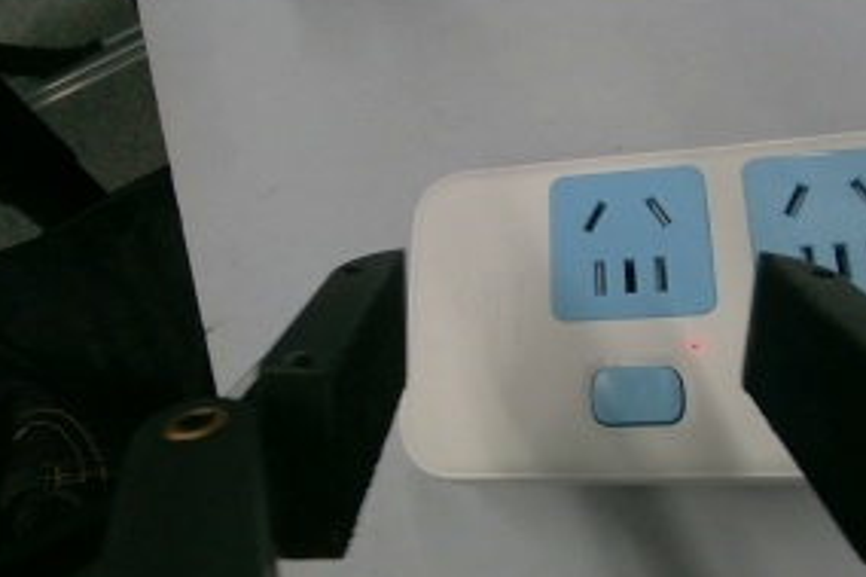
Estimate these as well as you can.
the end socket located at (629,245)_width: 3.4 cm
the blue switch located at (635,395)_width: 1.1 cm
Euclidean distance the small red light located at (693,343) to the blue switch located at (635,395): 1.6 cm
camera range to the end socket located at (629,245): 14.3 cm
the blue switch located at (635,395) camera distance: 13.1 cm
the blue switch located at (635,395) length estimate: 1.8 cm
